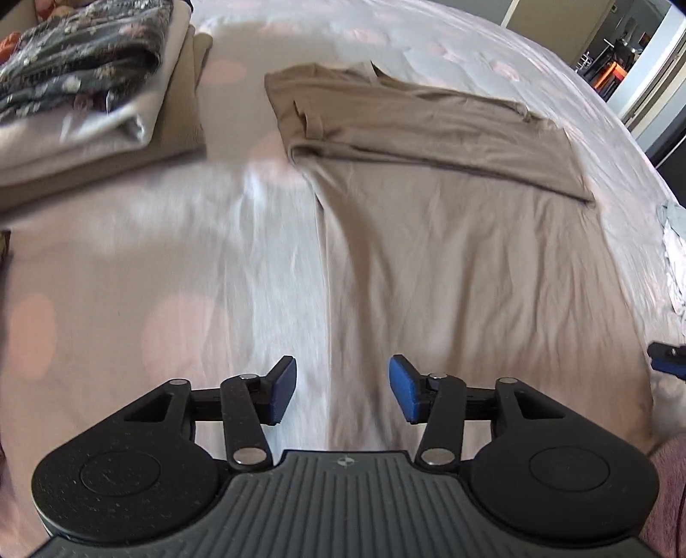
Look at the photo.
| the tan long-sleeved garment at (450, 240) to the spot at pixel (356, 268) straight line | 0.093 m |
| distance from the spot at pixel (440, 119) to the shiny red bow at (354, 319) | shiny red bow not found |
| range to the spot at pixel (393, 129) | 0.306 m |
